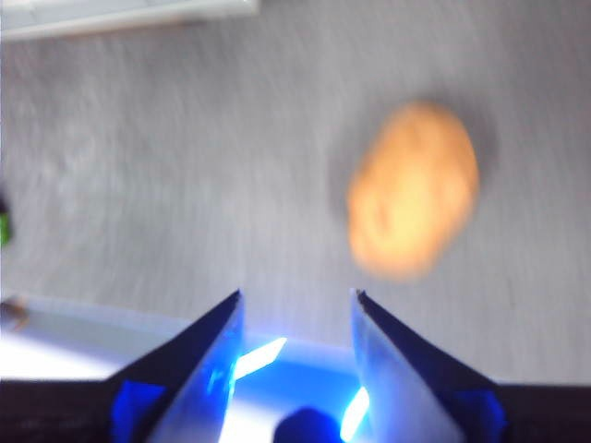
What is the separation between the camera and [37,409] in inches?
2.09

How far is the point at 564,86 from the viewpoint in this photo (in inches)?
9.54

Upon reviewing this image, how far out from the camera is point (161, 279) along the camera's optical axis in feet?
1.202

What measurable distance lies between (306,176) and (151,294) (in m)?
0.179

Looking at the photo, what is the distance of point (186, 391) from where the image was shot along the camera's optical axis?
6.2cm

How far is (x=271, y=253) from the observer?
32.2 cm

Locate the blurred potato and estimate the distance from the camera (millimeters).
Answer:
(414,188), 228 millimeters

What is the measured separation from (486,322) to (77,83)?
40.4 centimetres

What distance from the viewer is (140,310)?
0.376m

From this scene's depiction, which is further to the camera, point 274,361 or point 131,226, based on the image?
point 131,226

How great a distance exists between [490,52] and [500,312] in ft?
0.528

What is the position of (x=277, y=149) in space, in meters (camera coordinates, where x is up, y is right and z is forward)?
(0.054, -0.019, 0.317)

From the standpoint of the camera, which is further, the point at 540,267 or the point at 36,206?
the point at 36,206

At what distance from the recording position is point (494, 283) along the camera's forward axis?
0.857 feet

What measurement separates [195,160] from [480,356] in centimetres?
25.8

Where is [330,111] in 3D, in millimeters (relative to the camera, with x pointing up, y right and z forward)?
(78, 20, 299)

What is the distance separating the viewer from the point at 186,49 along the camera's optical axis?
34.5cm

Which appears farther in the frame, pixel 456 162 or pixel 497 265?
pixel 497 265
